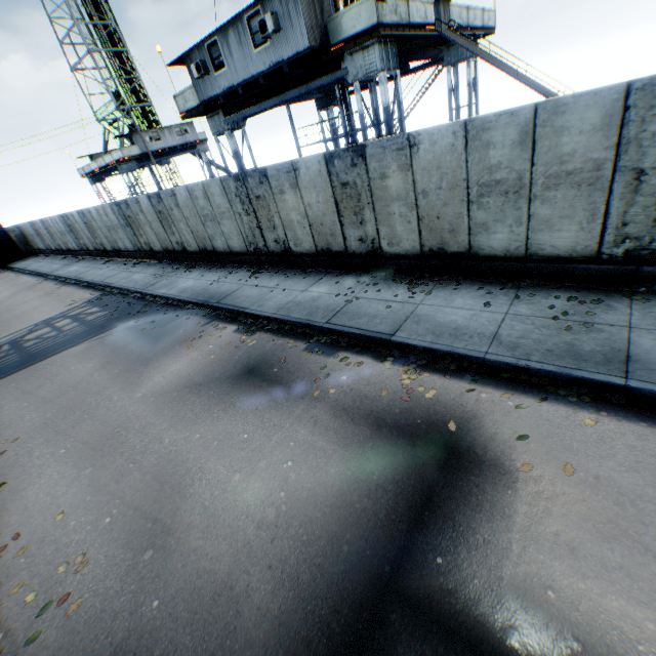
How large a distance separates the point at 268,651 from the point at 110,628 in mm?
1996

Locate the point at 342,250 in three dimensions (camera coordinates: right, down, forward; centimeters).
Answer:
(46, -242, 1024)

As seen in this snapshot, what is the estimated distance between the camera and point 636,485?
369 centimetres

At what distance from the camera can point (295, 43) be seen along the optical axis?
36.6 feet

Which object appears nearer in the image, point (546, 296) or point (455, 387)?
point (455, 387)

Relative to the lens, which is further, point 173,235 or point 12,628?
point 173,235

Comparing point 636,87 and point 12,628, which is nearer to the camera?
point 12,628

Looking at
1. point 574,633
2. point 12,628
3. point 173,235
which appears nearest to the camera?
point 574,633

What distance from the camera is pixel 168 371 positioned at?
8.37 metres

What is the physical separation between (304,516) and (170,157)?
41724 mm

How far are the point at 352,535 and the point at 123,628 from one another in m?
2.79

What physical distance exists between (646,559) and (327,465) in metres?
3.53

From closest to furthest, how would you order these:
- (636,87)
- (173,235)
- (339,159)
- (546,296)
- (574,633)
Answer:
(574,633) → (636,87) → (546,296) → (339,159) → (173,235)

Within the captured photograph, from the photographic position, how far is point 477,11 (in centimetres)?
1627

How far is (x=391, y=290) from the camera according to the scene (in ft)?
28.4

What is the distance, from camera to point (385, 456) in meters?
4.77

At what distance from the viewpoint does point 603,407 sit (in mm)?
4582

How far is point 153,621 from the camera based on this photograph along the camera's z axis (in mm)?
3732

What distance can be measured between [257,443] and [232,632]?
8.14ft

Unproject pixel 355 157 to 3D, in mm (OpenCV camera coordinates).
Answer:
(689, -4329, 8320)

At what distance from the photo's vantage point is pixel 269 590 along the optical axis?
371cm

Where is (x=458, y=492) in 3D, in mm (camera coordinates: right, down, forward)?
(1633, 2055, 4098)

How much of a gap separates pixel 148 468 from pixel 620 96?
986 cm
